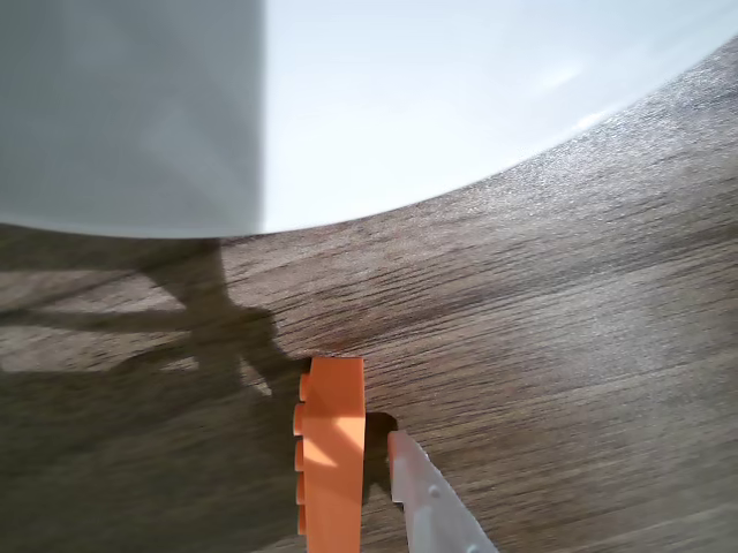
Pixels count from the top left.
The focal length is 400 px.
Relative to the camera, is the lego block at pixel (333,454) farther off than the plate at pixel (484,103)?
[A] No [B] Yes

[B]

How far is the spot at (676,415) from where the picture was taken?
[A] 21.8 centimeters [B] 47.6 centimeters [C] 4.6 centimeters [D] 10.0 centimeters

[D]

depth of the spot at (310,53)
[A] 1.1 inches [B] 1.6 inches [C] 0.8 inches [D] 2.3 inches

[D]

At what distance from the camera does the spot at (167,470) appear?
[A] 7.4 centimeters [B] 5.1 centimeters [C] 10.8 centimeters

[C]

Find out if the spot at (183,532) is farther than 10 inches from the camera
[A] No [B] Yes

[A]

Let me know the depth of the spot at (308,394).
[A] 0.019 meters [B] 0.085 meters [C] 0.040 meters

[B]

